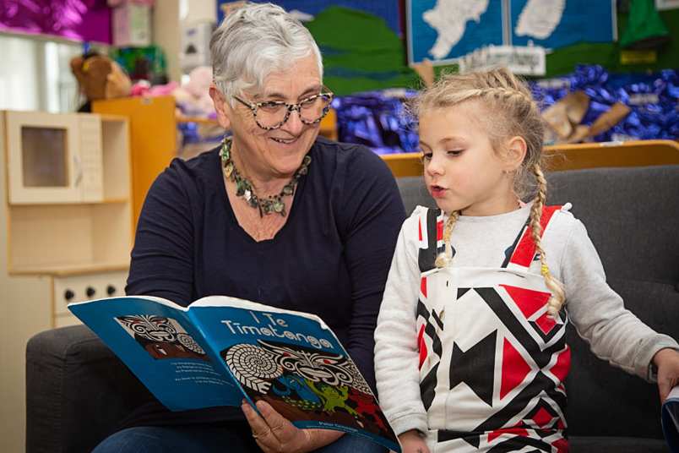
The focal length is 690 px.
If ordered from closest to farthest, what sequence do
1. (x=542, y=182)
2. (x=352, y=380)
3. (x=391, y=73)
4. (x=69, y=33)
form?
(x=352, y=380)
(x=542, y=182)
(x=391, y=73)
(x=69, y=33)

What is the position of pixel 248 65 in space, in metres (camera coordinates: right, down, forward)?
(-0.17, -0.30, 1.27)

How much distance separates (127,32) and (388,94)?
2.08m

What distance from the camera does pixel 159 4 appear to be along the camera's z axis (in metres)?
4.79

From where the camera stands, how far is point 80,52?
4.65m

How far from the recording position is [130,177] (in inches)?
133

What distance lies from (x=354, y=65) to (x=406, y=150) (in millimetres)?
656

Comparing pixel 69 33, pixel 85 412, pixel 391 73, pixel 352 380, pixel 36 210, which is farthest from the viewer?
pixel 69 33

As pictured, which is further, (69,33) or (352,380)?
(69,33)

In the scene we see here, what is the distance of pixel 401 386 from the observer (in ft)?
3.48

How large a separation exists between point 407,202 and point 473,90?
504 millimetres

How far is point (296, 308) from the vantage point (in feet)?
4.19

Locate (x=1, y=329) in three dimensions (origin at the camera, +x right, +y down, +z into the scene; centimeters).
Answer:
(-133, 40, 272)

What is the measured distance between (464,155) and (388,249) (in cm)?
28

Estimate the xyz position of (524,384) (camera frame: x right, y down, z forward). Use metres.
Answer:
(0.27, 0.24, 1.03)

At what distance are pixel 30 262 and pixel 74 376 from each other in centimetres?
197

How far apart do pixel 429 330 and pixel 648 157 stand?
84 cm

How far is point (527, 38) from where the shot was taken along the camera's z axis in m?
3.47

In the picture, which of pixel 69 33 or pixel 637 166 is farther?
pixel 69 33

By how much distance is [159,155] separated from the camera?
330 cm

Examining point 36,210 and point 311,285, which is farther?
point 36,210

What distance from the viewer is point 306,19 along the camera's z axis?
4.05 metres

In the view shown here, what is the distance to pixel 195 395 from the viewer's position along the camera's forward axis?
1.12 meters
